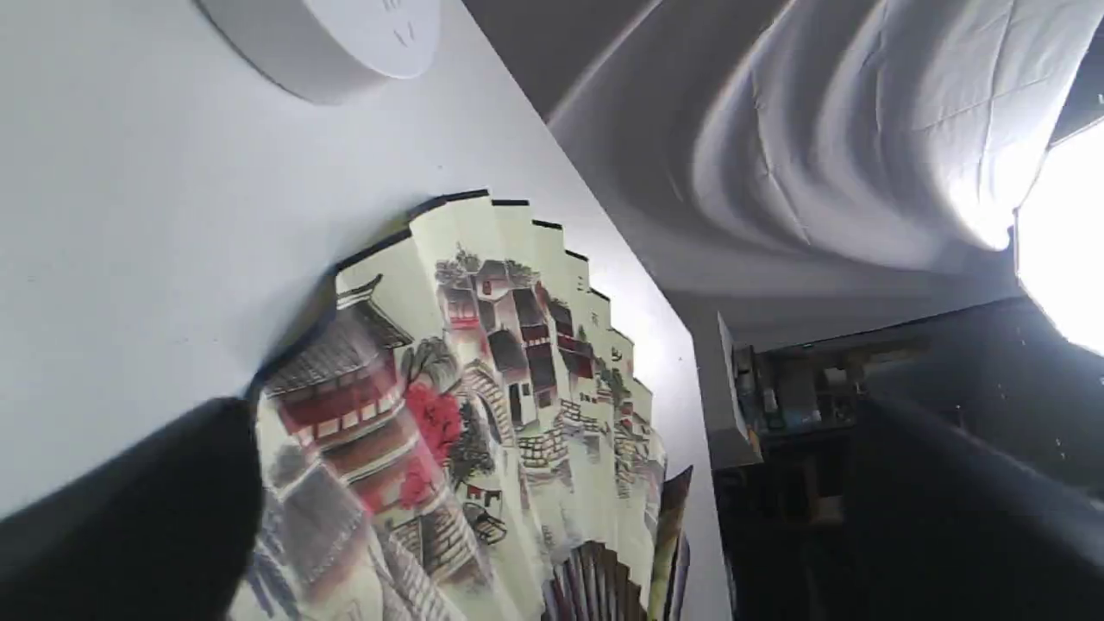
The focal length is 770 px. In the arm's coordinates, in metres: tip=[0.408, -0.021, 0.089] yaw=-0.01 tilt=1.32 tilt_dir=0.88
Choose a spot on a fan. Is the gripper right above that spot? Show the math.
Fan: at (466, 458)
Where the gripper would land: (33, 513)
Gap right in the picture ≈ 0.175 m
Gap up in the picture ≈ 0.054 m
Picture right, in the arm's axes = (cos(yaw), sin(yaw)) = (cos(-0.01), sin(-0.01)) = (1.000, -0.010)
Picture up, in the arm's axes = (-sin(yaw), cos(yaw)) = (0.010, 1.000)
Move = gap right · picture right + gap up · picture up = 0.175 · (1.000, -0.010) + 0.054 · (0.010, 1.000) = (0.176, 0.052) m
Target = tip + move = (0.408, -0.021) + (0.176, 0.052) = (0.584, 0.031) m
Distance to move = √(0.176² + 0.052²) = 0.184 m
Lined up (within 0.02 m)? 0.184 ≥ 0.02, so no
